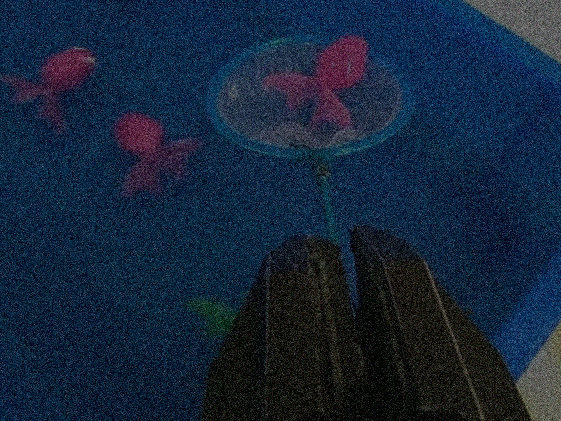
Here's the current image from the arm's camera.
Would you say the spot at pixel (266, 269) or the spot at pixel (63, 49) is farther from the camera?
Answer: the spot at pixel (63, 49)
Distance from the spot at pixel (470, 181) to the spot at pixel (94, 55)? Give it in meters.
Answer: around 0.174 m
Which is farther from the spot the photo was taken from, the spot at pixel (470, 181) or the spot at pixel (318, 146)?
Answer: the spot at pixel (470, 181)
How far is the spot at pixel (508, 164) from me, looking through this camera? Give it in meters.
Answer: around 0.192 m
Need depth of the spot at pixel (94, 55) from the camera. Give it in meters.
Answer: around 0.230 m
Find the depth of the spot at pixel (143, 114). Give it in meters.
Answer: around 0.213 m
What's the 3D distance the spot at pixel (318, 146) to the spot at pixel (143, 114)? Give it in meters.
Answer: around 0.087 m
